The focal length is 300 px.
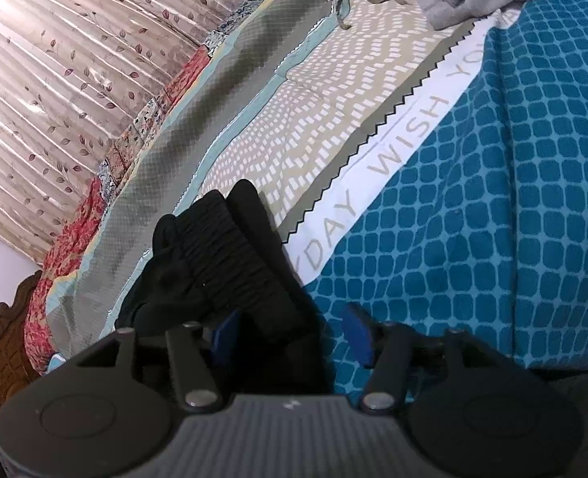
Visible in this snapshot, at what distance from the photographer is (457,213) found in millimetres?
120

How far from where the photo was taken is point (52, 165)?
1154 mm

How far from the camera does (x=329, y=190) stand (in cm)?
22.1

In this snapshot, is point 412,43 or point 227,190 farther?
point 227,190

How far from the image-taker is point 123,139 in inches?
40.39

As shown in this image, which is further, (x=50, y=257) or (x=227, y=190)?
(x=50, y=257)

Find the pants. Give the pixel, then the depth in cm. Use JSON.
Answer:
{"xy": [223, 256], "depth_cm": 20.6}

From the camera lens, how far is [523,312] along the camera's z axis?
0.320ft

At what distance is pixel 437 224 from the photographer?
129mm

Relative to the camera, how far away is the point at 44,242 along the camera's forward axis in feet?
4.330

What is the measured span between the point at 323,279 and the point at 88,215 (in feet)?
4.130

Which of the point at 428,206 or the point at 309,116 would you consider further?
the point at 309,116

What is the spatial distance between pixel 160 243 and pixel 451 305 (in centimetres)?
24.0

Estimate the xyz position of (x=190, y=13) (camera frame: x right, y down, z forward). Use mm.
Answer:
(-474, -1048, 1044)

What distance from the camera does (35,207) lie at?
121.4 cm

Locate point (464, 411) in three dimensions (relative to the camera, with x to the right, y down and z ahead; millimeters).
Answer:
(35, 35, 47)

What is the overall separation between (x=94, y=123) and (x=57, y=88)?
0.292 m

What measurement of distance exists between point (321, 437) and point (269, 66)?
2.199 ft
